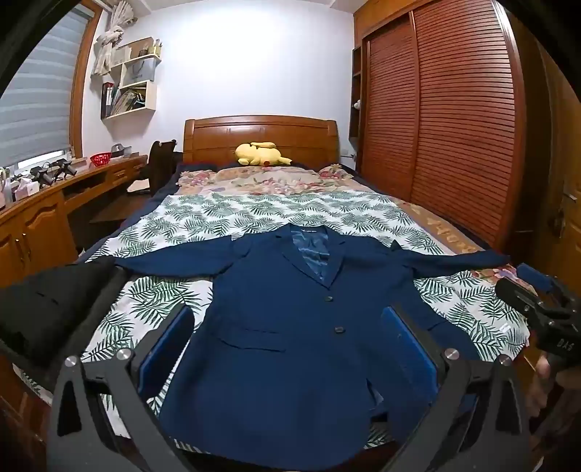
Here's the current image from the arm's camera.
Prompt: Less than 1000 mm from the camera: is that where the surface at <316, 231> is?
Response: yep

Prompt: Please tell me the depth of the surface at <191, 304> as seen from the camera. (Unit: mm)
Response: 417 mm

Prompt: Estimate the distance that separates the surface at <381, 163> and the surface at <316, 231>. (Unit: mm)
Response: 1103 mm

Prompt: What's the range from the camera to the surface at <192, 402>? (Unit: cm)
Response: 20.4 cm

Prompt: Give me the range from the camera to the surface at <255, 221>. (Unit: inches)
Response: 33.3 in

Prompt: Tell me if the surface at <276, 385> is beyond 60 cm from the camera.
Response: nope

